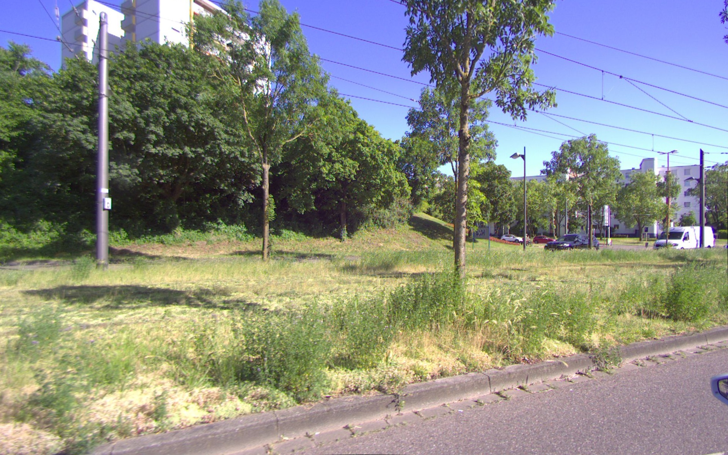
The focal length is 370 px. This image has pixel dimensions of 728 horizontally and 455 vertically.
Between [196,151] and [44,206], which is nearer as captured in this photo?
[196,151]

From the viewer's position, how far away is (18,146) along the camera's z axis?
84.3 feet

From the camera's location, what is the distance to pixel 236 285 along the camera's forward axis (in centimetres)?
820

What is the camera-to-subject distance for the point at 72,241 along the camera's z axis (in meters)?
21.3

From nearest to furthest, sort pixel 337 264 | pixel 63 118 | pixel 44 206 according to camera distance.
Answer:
pixel 337 264 < pixel 63 118 < pixel 44 206

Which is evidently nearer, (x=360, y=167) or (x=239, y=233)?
(x=239, y=233)

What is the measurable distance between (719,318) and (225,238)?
25.4m

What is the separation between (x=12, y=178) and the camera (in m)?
23.9

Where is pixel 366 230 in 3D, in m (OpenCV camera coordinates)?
(-0.03, 0.04, 33.33)

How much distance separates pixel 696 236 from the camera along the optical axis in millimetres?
30803

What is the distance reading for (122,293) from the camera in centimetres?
743

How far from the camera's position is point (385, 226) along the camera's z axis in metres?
35.3

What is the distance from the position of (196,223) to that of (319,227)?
9204 mm

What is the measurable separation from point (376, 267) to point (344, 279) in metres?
3.04

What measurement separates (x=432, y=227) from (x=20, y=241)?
31956 millimetres

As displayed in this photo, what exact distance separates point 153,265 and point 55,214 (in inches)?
666

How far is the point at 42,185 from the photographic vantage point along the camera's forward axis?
66.7ft

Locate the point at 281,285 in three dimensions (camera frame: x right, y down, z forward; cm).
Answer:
(-194, 121, 850)

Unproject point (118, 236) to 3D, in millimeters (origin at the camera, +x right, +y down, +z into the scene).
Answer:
(-15158, 363, 22835)

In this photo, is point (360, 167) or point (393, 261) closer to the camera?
point (393, 261)

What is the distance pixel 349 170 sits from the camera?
3038 centimetres

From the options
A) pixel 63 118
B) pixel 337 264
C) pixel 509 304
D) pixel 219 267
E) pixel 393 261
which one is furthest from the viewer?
pixel 63 118

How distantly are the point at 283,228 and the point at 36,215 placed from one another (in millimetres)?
14906
